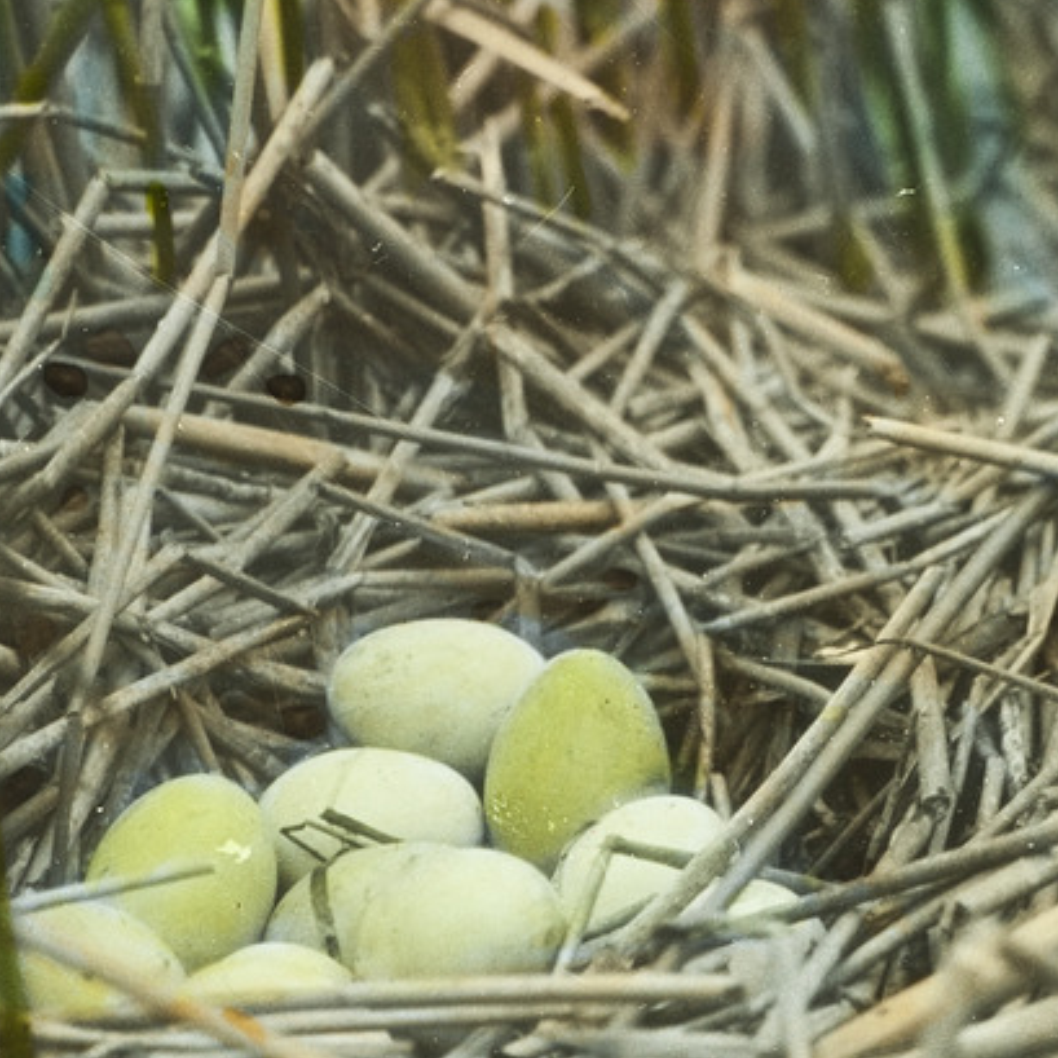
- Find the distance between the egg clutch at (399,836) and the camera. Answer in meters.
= 1.26
